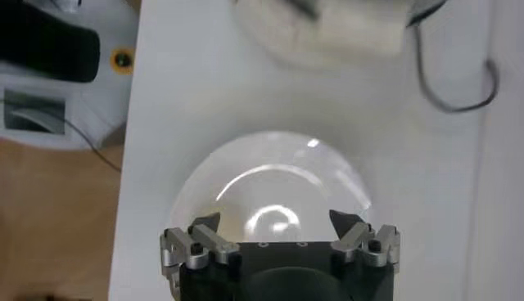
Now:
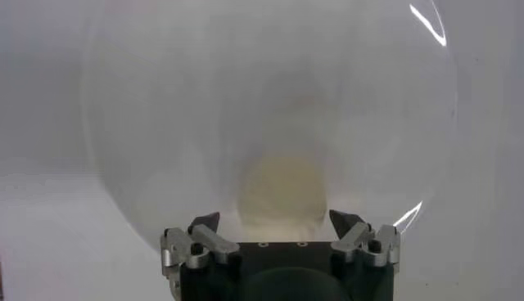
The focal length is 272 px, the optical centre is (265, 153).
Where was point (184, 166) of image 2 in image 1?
hidden
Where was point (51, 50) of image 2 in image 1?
[152, 194]
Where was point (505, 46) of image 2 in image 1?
[419, 196]
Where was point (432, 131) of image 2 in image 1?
hidden
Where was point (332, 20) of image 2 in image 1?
[304, 183]
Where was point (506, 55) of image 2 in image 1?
[420, 201]
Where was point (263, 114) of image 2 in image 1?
[259, 234]
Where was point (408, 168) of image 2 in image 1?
hidden
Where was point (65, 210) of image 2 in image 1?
[143, 280]
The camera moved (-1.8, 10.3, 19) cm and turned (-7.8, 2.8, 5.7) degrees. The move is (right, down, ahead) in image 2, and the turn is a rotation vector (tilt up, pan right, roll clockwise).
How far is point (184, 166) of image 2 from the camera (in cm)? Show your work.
In image 1: hidden, so can't triangulate
Depth ≈ 22.9 cm
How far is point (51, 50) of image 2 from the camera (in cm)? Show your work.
In image 1: (152, 194)
Lens distortion: small
Corrected for the turn = (152, 194) rotated by (7.8, -2.8, -5.7) degrees = (141, 169)
Parallax in y = 169 − 50 = 119 px
Pixels from centre = 169 − 153 = 16 px
Depth = (focal length × move down − pixels from centre × move ahead) ÷ parallax = (272 × 10.3 − 16 × 19) ÷ 119 = (2801.6 − 304) ÷ 119 = 2497.6 ÷ 119 = 21.0 cm
